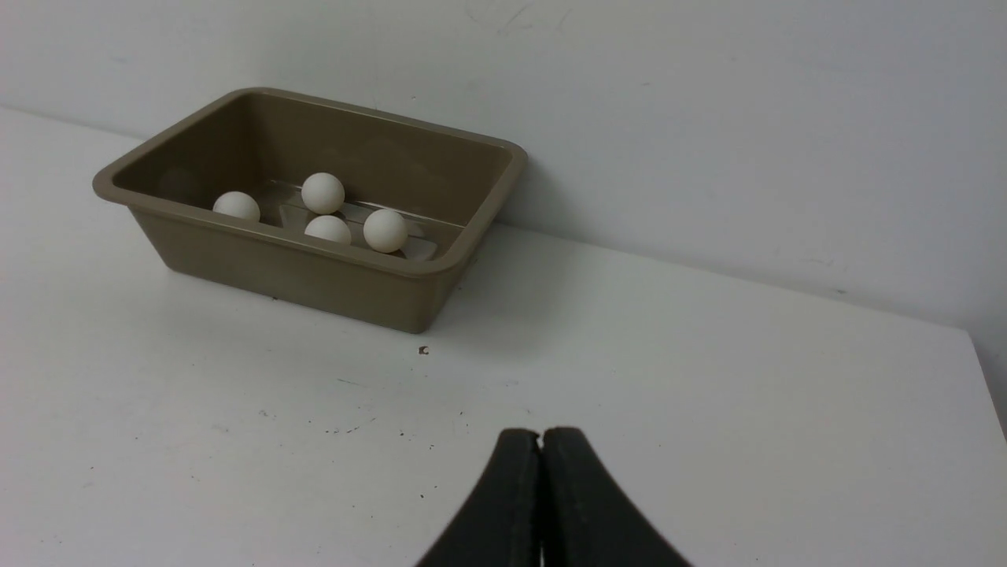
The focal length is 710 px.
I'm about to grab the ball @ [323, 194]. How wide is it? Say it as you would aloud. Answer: Four centimetres.
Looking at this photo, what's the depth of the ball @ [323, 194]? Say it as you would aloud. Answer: Sixty-eight centimetres.
